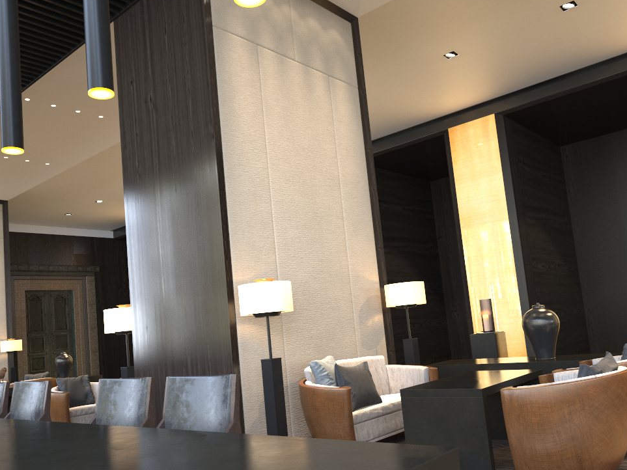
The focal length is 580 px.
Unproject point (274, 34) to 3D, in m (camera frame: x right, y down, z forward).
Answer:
(-0.34, -1.75, 5.13)

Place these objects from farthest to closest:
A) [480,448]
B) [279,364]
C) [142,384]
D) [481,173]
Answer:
1. [481,173]
2. [279,364]
3. [480,448]
4. [142,384]

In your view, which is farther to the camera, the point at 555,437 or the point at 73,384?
the point at 73,384

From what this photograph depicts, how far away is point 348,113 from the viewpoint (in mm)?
5804

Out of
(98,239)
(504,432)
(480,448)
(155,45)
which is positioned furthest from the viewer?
(98,239)

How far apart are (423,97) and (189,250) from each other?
5.83 m

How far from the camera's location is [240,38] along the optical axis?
479cm

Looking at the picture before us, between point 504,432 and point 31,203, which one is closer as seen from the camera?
point 504,432

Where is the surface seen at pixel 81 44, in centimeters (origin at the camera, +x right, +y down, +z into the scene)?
(-226, -185, 570)

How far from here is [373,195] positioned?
588 centimetres

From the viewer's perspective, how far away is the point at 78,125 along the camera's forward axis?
27.3 feet

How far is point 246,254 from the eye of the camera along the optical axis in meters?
4.39

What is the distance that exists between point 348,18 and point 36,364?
12.7 m

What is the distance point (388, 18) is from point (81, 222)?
1138 cm

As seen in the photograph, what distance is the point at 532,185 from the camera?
1002 centimetres

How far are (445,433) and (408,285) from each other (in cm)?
192

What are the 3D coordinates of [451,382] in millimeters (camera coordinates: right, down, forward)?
(943, 1007, 3896)

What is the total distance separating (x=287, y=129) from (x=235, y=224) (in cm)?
113

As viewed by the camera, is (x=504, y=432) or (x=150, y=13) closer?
(x=504, y=432)

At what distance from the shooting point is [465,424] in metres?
3.46

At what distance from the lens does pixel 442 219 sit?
43.5ft

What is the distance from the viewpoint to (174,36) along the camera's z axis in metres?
4.73

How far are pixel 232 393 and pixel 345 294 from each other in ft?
10.2
